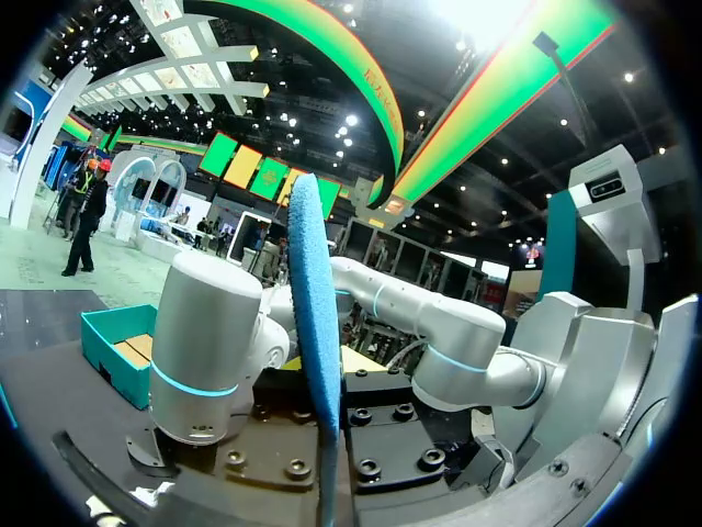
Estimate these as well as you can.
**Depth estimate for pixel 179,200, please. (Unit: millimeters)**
Roughly 5038 mm

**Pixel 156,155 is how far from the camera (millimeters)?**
Roughly 4238 mm

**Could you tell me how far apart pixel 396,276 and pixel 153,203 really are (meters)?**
Roughly 5.610 m

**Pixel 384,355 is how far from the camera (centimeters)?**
Roughly 253.1 cm

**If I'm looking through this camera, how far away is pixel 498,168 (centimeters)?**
Roughly 467.8 cm

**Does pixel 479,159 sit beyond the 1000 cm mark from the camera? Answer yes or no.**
No

